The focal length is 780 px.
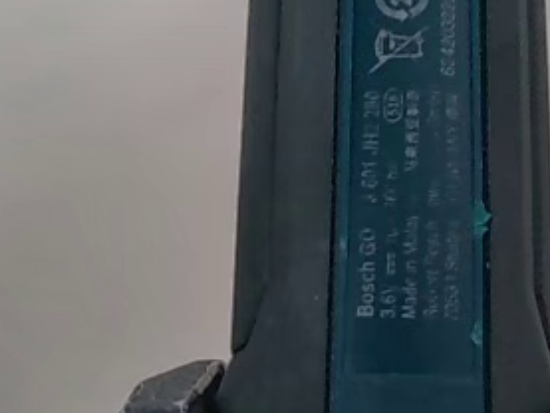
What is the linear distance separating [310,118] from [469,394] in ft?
0.109

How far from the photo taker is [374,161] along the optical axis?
8.1 centimetres

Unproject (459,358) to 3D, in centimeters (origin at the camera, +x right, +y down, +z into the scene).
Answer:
(1.8, 1.5, 7.3)

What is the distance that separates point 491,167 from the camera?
3.17 inches

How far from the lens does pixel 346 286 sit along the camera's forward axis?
0.077m

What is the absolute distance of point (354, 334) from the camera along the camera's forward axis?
7.5cm

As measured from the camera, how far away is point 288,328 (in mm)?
77

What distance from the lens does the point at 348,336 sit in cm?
7.5

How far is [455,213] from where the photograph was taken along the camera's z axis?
78 mm

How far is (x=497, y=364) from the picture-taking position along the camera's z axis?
0.241 ft

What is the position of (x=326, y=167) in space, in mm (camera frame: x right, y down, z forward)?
(6, -4, 82)

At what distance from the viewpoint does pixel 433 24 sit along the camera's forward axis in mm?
86

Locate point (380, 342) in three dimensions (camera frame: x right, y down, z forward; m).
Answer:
(0.010, 0.013, 0.074)
